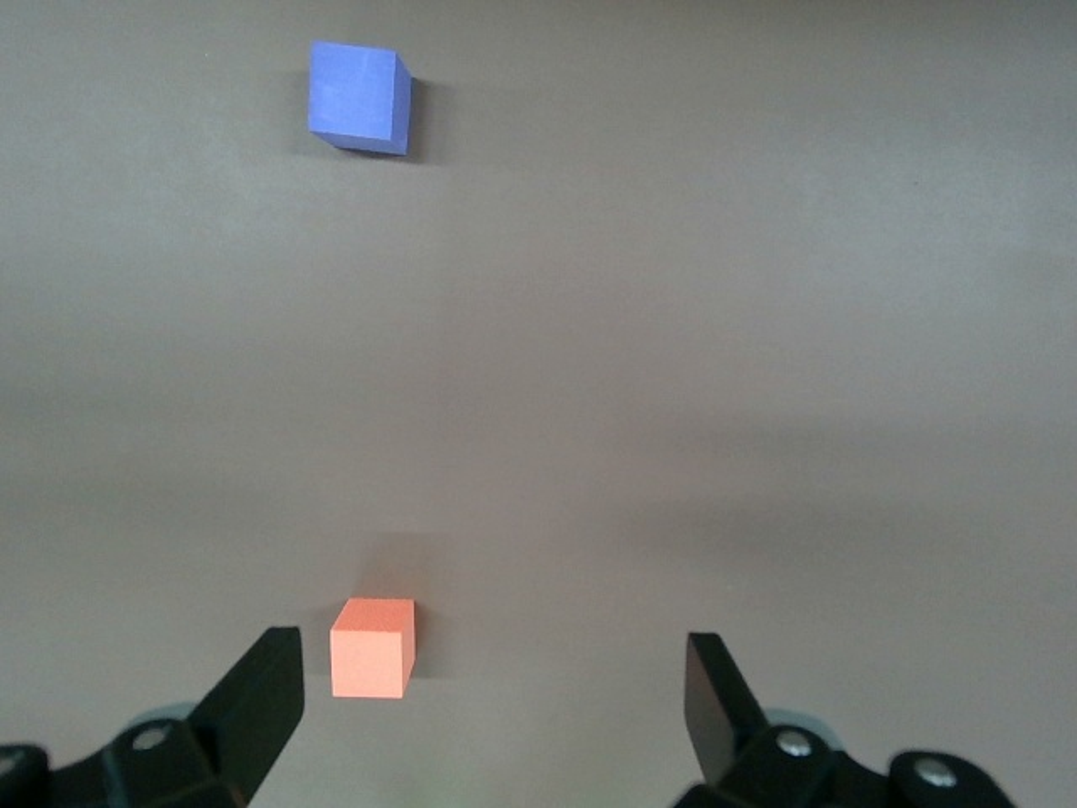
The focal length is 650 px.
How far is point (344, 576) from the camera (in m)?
0.594
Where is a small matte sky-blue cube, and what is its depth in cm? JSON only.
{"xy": [360, 85], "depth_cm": 45.4}
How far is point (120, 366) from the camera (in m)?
0.551
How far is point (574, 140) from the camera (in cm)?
52.4
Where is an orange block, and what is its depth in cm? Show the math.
Pixel: (372, 635)
Edge pixels: (372, 600), (372, 697)
Span in pixels = 697 − 600 = 97 px
True span ≈ 8.2 cm
Depth = focal length × true span / span in pixels = 650 × 8.2 / 97 = 54.9 cm
